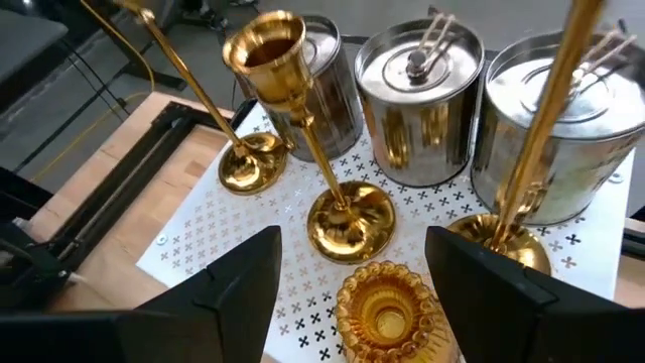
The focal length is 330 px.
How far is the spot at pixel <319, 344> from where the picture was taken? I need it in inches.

Roughly 8.1 in.

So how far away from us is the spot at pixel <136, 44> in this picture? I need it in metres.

Roughly 2.697 m.

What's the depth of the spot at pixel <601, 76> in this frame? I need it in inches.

Roughly 6.2 in.

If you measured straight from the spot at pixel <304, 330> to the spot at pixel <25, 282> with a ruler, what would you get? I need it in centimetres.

Roughly 47.2 cm.

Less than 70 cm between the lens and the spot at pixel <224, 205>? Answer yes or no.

Yes.

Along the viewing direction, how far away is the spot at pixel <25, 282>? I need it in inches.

Roughly 17.7 in.

